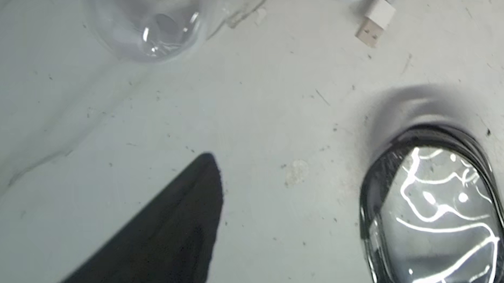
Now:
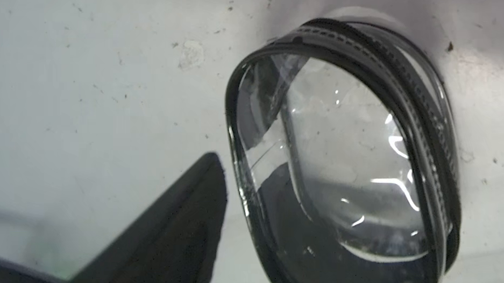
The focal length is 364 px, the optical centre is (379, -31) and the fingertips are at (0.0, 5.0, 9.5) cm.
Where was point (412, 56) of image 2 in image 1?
[469, 141]
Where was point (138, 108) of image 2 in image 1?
[238, 232]
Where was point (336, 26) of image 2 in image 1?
[430, 127]
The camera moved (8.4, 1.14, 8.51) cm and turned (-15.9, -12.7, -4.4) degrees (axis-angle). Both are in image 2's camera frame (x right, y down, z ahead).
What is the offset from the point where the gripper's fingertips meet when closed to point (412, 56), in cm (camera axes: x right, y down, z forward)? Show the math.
Same point in image 1: (469, 141)
Lens distortion: small
Without the rotation = (469, 141) rotated by (15.9, 12.7, 4.4) degrees = (539, 46)
Shift in x = 539 − 412 = 127 px
Pixels from centre = 539 − 379 = 160 px
Depth = (focal length × move right − pixels from centre × move ahead) / shift = (364 × 8.4 − 160 × 8.51) / 127 = (3057.6 − 1361.6) / 127 = 1696 / 127 = 13.4 cm
Right of the camera ≈ 1.2 cm
Down from the camera ≈ 3.0 cm
Offset = (right, down, depth) − fingertips = (1.2, 3.0, 13.4) − (0.0, 5.0, 9.5) = (1.2, -2.0, 3.9) cm
Between the fingers? no
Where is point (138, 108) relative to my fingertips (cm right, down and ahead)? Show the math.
Same point in image 1: (238, 232)
Lens distortion: small
Without the rotation = (238, 232) rotated by (15.9, 12.7, 4.4) degrees = (325, 85)
Shift in x = 325 − 138 = 187 px
Pixels from centre = 325 − 379 = -54 px
Depth = (focal length × move right − pixels from centre × move ahead) / shift = (364 × 8.4 − (-54) × 8.51) / 187 = (3057.6 − (-459.54)) / 187 = 3517.14 / 187 = 18.8 cm
Right of the camera ≈ -12.5 cm
Down from the camera ≈ 6.7 cm
Offset = (right, down, depth) − fingertips = (-12.5, 6.7, 18.8) − (0.0, 5.0, 9.5) = (-12.5, 1.7, 9.3) cm
Between the fingers? no
